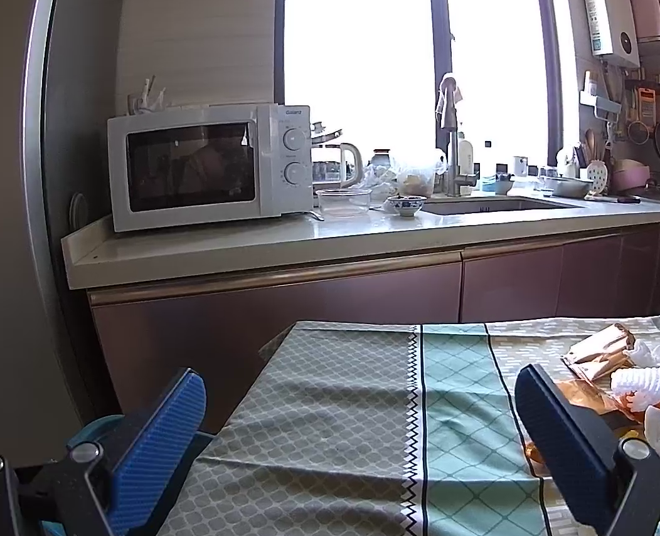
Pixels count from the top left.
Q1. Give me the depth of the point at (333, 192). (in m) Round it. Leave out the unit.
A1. 1.12

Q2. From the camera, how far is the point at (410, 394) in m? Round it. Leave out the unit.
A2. 0.33

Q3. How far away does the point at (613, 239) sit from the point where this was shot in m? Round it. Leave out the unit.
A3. 0.94

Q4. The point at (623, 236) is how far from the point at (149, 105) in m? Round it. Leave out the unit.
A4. 1.44

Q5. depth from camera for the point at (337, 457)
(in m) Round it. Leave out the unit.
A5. 0.26

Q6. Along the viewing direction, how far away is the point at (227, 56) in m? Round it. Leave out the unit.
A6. 1.02

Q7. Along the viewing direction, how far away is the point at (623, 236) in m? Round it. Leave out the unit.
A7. 0.97

